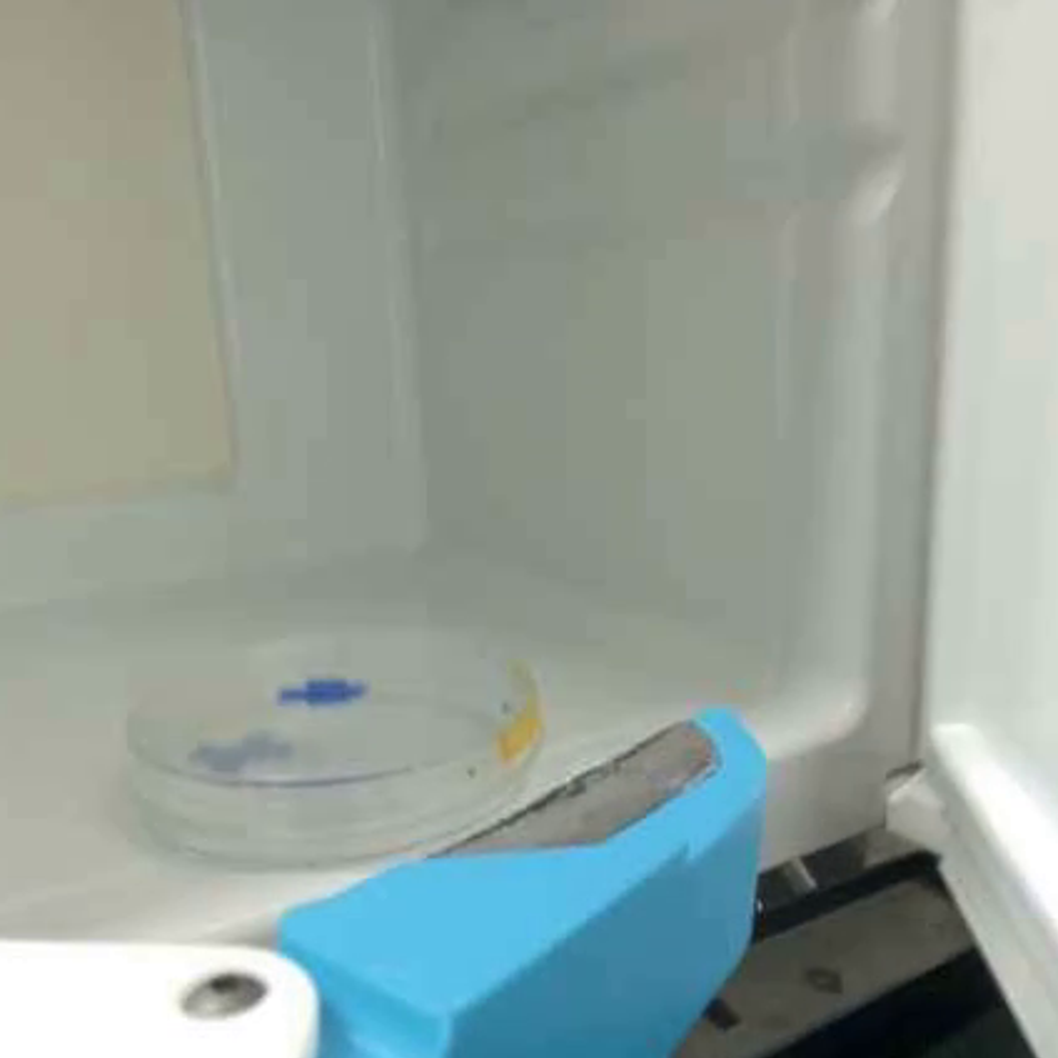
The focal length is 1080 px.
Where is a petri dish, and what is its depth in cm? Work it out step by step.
Pixel: (343, 747)
Edges: (131, 762), (539, 735)
Apparent size = √((539 − 131)² + (762 − 735)²) = 409 px
Actual size ≈ 10.3 cm
Depth = focal length × actual size ÷ apparent size = 1080 × 10.3 ÷ 409 = 27.2 cm
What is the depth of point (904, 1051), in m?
0.26
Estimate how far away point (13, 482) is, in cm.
43.0
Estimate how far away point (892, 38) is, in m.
0.26
